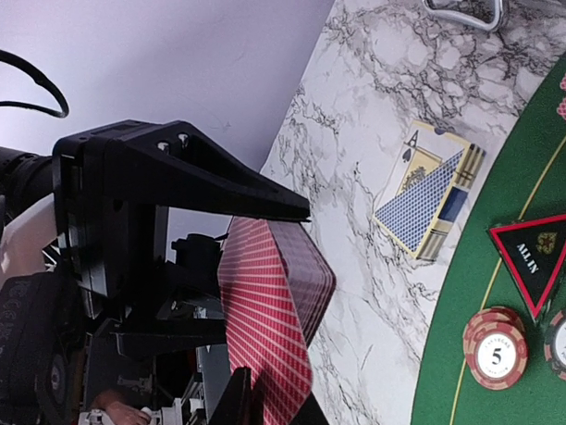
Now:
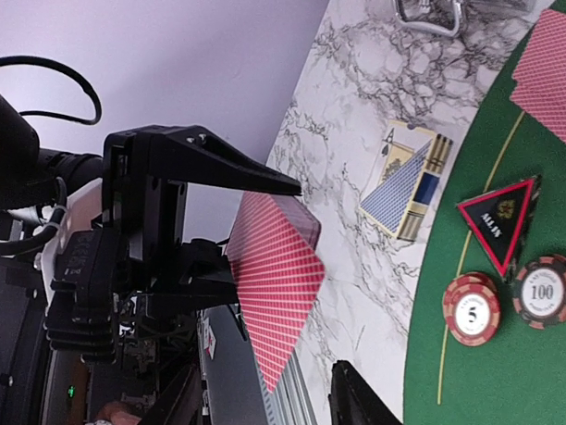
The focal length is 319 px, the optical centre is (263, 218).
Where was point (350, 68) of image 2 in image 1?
[366, 56]
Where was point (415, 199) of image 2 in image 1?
[440, 216]
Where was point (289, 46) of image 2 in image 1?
[297, 29]
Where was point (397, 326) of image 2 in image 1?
[408, 351]
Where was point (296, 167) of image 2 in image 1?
[302, 160]
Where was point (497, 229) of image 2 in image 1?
[533, 263]
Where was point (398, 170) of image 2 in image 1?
[421, 181]
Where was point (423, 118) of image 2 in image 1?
[451, 120]
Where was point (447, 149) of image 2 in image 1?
[479, 161]
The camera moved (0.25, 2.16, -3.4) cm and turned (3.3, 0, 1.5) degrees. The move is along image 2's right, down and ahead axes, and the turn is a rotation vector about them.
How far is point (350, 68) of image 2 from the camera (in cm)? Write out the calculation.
Same point in image 1: (366, 56)
Lens distortion: too large to triangulate
Estimated depth ≈ 37.1 cm
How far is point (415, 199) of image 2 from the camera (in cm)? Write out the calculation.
Same point in image 1: (440, 216)
Lens distortion: too large to triangulate
Estimated depth ≈ 22.7 cm
